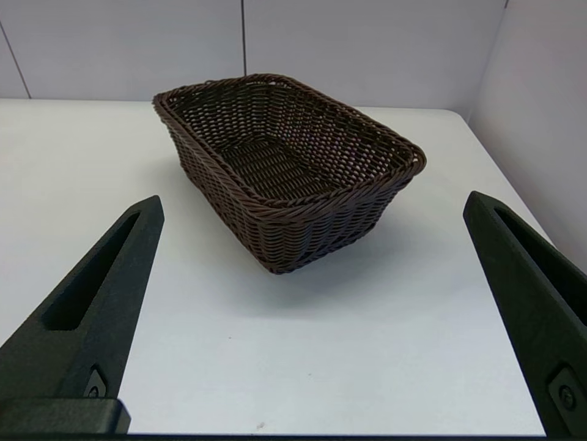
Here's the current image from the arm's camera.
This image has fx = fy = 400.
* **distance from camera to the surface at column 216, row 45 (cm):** 62.7
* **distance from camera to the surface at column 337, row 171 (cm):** 47.0
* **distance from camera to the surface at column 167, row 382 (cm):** 28.2
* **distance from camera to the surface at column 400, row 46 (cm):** 62.3
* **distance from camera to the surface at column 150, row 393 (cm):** 27.5
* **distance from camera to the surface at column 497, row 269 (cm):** 10.5
